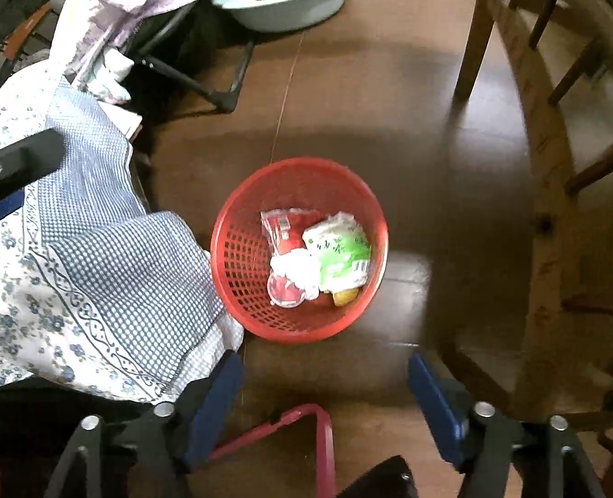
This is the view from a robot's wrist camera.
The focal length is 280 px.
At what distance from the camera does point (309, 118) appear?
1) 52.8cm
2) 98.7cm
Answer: 1)
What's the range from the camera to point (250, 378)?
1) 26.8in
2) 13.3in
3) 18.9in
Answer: 3)
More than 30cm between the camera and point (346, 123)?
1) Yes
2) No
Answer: 1)
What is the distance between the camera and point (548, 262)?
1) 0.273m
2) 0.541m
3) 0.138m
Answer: 3)
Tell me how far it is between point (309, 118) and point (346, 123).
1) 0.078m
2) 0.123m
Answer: 1)
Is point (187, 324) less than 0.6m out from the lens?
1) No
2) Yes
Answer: 2)
